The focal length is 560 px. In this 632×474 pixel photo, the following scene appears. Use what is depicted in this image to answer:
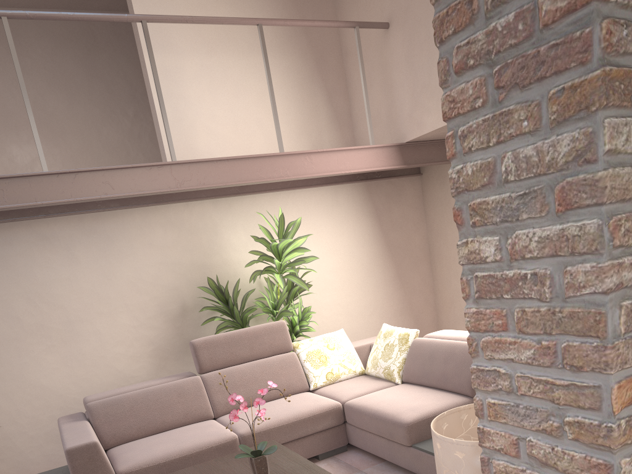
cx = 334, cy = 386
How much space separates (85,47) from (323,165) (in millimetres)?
3330

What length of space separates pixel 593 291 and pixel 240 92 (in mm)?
4912

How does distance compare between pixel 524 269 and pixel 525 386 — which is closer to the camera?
pixel 524 269

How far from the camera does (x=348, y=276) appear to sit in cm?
571

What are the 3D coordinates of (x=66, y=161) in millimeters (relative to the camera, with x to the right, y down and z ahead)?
(-2871, -2406, 5979)

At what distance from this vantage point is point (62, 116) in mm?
5906

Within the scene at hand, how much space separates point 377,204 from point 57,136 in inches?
136

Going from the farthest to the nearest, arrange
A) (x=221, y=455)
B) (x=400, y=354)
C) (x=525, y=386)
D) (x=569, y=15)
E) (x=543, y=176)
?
(x=400, y=354), (x=221, y=455), (x=525, y=386), (x=543, y=176), (x=569, y=15)

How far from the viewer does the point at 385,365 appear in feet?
14.1

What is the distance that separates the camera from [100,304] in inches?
183

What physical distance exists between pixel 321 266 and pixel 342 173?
41.3 inches

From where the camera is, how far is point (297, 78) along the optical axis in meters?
5.29

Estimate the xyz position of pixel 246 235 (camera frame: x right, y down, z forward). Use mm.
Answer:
(-815, -1393, 5159)

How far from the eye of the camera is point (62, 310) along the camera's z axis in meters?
4.53

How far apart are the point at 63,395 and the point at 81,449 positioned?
64.9 inches

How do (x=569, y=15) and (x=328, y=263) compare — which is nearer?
(x=569, y=15)

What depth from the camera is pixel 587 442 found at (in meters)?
1.13

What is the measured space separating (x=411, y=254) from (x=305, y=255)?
4.16 feet

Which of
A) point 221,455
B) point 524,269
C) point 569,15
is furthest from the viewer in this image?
point 221,455

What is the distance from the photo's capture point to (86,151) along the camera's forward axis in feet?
19.9

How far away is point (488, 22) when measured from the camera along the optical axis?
3.56 ft

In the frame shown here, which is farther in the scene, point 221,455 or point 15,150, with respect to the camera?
point 15,150

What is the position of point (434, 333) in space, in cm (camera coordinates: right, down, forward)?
(74, -40, 418)
